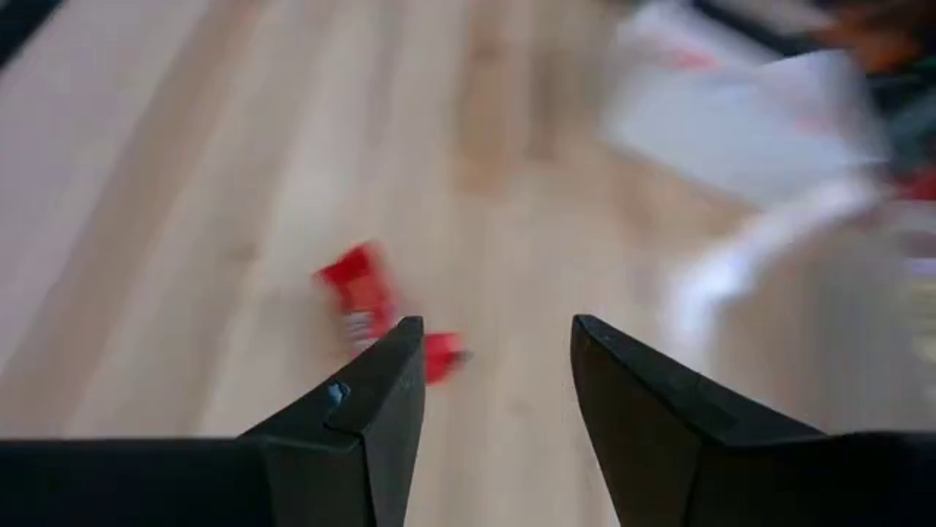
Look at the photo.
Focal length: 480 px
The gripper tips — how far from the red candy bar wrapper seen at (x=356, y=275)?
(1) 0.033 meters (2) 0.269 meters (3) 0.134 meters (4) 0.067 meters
(3)
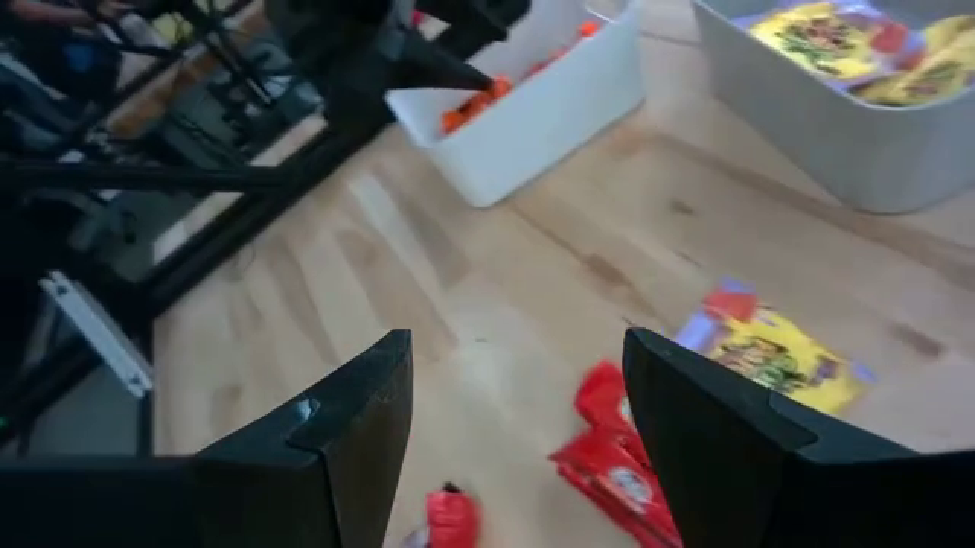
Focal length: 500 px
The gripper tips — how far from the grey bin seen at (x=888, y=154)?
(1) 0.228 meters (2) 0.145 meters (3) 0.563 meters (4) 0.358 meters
(1)
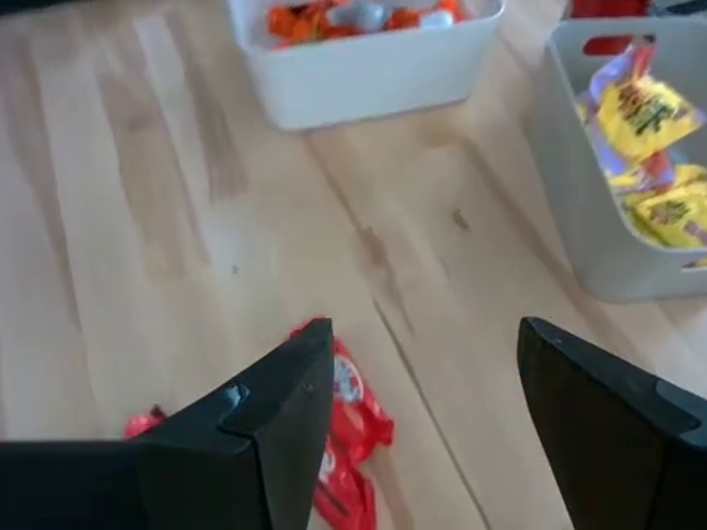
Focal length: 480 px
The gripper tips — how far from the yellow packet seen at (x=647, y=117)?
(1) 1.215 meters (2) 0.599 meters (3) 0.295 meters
(3)
